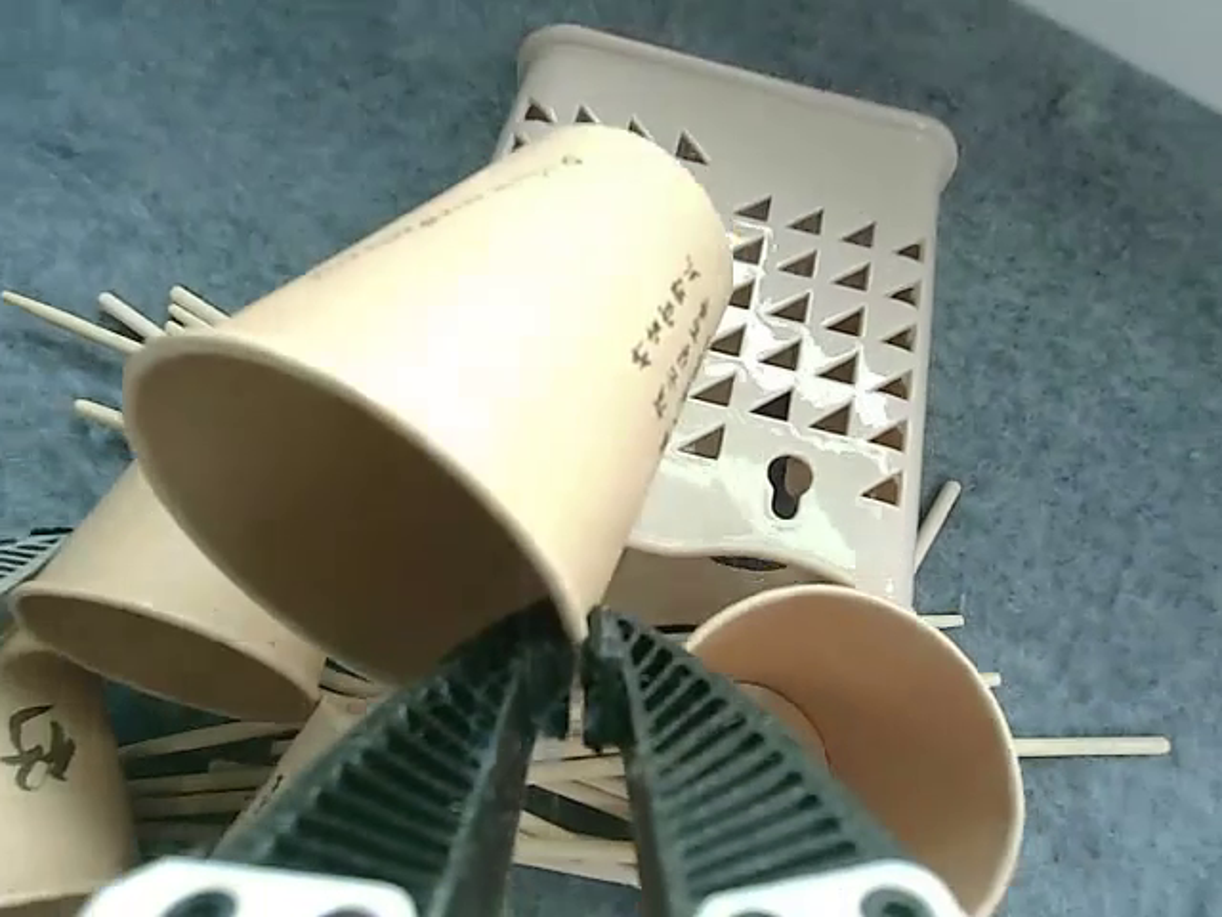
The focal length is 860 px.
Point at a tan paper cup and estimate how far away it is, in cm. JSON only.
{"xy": [905, 725], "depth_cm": 19.8}
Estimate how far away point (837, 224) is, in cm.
25.1
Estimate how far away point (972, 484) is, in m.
0.305
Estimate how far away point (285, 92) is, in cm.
33.5
